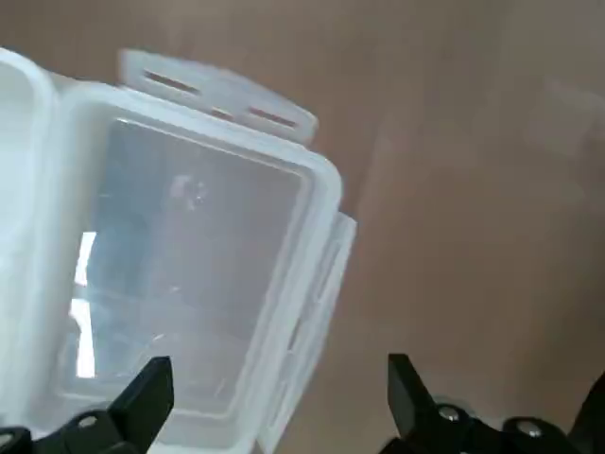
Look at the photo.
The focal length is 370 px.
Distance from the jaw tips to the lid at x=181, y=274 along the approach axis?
about 157 mm
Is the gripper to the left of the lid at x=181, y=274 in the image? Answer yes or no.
no
